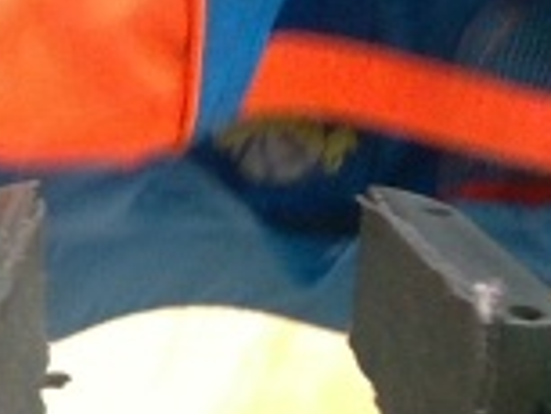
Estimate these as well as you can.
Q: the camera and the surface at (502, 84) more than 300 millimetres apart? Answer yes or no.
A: No
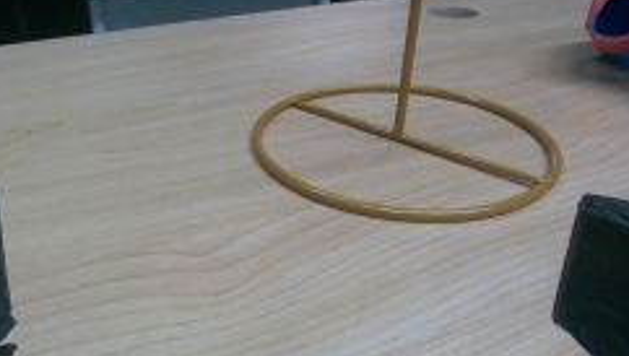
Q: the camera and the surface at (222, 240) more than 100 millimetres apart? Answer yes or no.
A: Yes
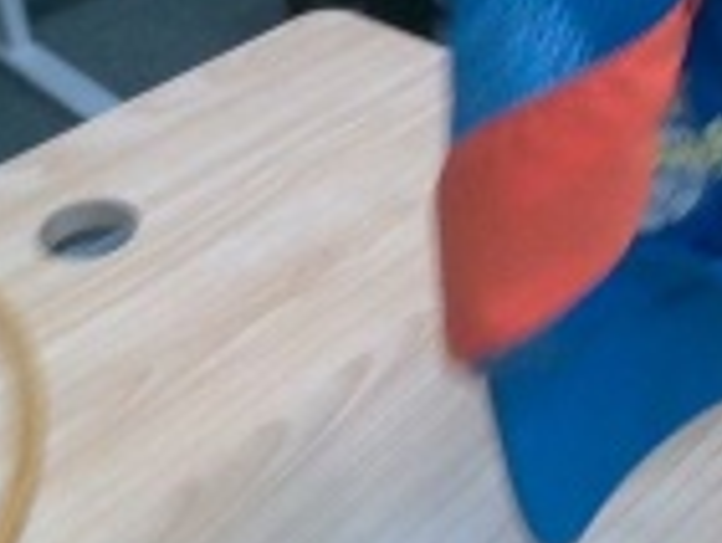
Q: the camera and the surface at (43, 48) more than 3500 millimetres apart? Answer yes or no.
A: No
